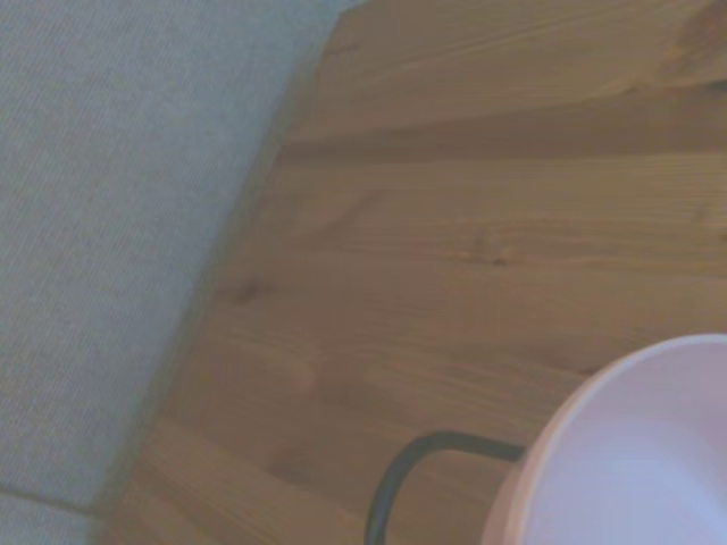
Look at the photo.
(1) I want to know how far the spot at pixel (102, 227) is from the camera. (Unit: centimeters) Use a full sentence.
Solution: The z-distance from the camera to the spot at pixel (102, 227) is 57.5cm.
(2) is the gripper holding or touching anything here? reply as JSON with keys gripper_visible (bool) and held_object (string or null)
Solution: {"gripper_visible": false, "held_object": null}
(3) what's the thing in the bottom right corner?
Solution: a pink round container, like a cup or bowl
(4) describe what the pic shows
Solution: A blurry view of a wooden surface with a pink round container and a dark curved handle or cord at the lower right, next to a grey fabric-like surface on the left.
